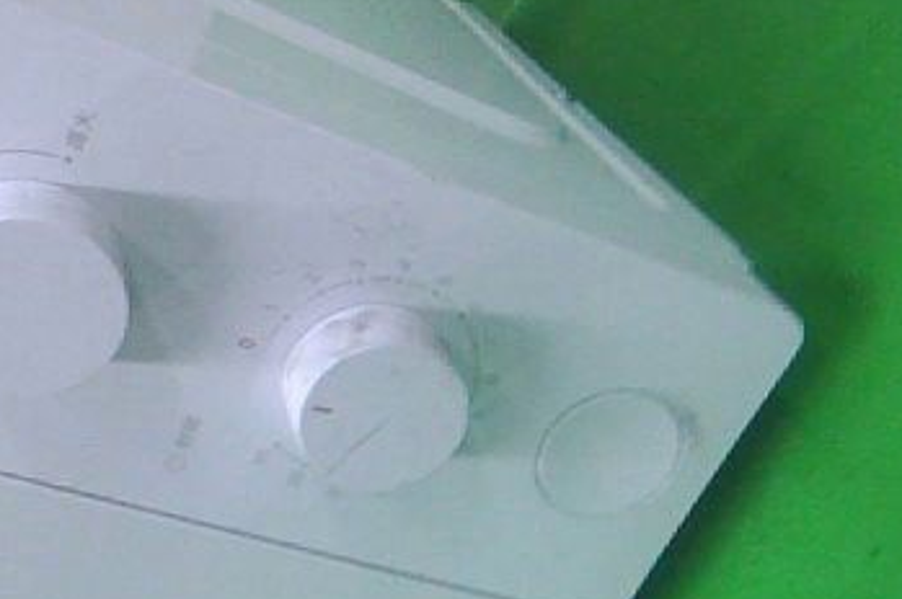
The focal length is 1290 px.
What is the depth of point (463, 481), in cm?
29.2
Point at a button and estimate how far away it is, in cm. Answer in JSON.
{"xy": [606, 455], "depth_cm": 29.3}
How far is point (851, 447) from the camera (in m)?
0.291
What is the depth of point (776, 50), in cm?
36.4
